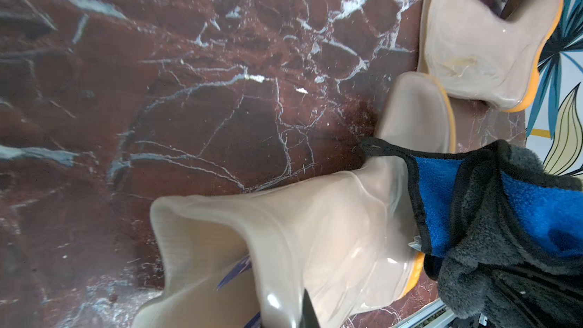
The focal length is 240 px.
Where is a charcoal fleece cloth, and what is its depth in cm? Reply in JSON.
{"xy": [500, 214], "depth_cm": 15.2}
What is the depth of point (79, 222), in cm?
16.5
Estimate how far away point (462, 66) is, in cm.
37.7
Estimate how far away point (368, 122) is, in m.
0.30
